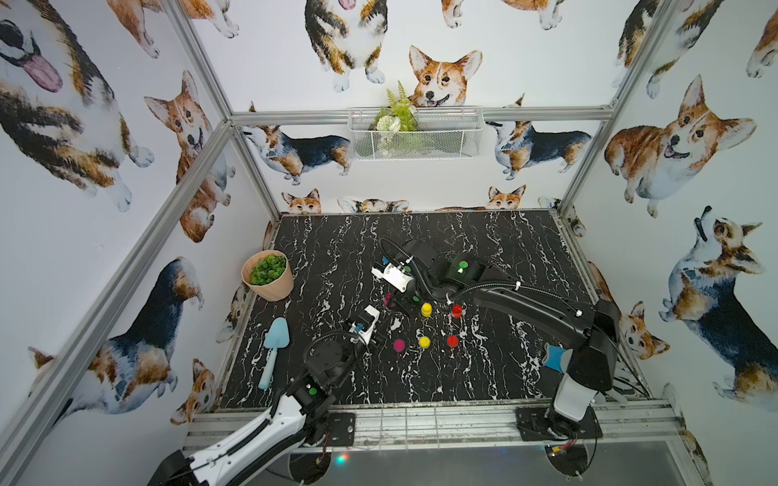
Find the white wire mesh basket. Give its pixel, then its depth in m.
(456, 132), 0.863 m
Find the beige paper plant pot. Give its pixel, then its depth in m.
(274, 290), 0.905 m
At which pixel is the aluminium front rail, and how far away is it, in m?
(495, 430), 0.756 m
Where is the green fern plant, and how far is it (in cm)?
(399, 115), 83.9 cm
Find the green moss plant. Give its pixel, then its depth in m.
(269, 267), 0.927 m
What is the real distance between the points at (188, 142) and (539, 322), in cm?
90.7
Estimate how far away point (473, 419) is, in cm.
77.2
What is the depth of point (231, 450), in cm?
48.8
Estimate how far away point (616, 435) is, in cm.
73.8
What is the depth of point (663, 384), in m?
0.805
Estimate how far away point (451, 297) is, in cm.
52.7
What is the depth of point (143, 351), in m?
0.623
